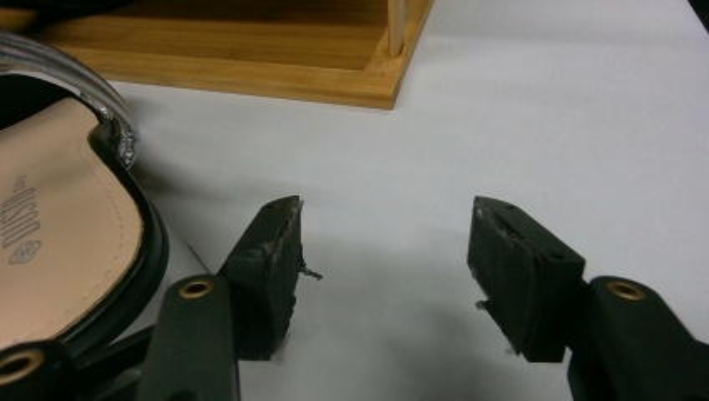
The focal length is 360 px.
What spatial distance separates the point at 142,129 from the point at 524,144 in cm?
19.9

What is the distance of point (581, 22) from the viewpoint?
0.230 metres

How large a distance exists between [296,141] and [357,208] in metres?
0.054

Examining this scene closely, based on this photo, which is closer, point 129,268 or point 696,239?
point 129,268

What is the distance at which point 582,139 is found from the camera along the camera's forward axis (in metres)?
0.164

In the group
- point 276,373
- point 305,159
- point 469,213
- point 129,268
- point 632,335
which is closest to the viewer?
point 632,335

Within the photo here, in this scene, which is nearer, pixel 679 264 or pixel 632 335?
pixel 632 335

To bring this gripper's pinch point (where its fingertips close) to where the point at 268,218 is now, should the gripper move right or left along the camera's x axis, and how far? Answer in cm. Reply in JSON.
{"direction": "left", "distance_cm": 2.9}

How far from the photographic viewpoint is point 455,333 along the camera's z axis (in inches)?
4.57

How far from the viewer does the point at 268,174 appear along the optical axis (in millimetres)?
169

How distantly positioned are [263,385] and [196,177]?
10.2 cm

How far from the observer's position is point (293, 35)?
243mm

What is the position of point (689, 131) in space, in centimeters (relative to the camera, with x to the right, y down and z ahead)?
(15.1, -3.2, 16.2)

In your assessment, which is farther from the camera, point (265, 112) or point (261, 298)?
point (265, 112)

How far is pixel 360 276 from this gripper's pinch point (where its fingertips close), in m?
0.028

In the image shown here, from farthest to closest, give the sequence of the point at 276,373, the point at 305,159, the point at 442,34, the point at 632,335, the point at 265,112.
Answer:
the point at 442,34 > the point at 265,112 > the point at 305,159 > the point at 276,373 > the point at 632,335

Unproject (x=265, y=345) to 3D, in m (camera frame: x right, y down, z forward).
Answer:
(-0.017, 0.029, 0.072)

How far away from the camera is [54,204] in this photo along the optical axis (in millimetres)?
99

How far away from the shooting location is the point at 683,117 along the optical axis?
0.168 meters

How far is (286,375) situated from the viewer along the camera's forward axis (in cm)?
11.3

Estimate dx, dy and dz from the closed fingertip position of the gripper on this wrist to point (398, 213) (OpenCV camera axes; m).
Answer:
(0.010, -0.004, 0.036)

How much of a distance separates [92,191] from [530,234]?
0.370ft

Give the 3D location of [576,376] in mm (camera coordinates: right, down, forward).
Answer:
(42, 33, 68)

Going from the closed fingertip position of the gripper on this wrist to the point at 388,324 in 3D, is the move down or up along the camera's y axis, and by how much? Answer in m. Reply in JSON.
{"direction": "down", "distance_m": 0.033}

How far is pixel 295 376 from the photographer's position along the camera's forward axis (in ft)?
0.368

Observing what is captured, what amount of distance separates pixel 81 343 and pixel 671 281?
6.61 inches

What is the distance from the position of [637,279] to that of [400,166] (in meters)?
0.096
